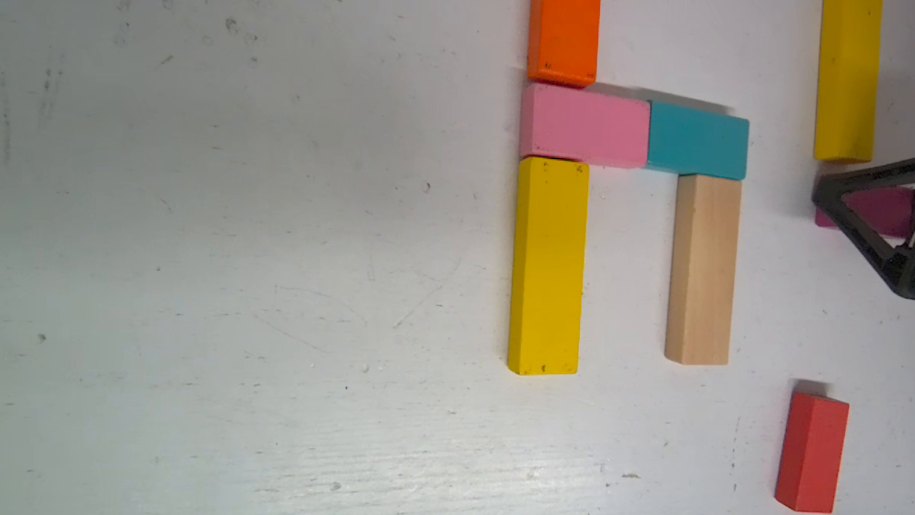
**From this photo, how wide is the yellow block at pixel (553,182)?
1. 1.2 in
2. 2.1 in**
1

**What's the biggest dimension of the pink block at pixel (590,127)?
1. 0.7 in
2. 2.4 in
3. 1.3 in
4. 4.4 in**
2

